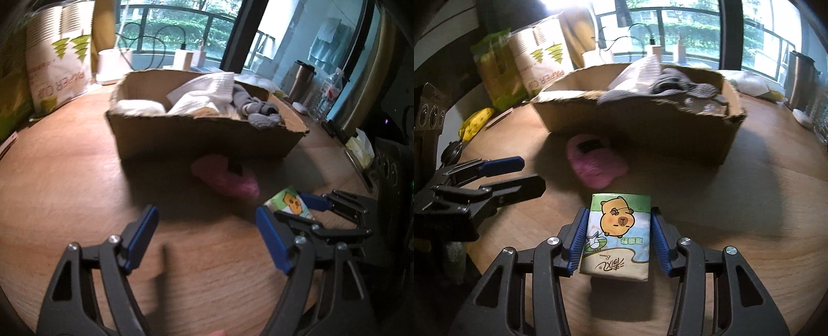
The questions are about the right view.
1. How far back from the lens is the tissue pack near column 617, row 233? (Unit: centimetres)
10.0 cm
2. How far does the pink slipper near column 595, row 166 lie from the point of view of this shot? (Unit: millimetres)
140 mm
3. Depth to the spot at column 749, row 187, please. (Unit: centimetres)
12.6 cm
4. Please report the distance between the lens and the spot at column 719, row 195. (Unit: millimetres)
130 mm
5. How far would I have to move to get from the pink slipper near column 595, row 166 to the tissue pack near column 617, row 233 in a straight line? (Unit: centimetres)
6.4 cm
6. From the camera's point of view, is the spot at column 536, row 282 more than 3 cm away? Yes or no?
Yes
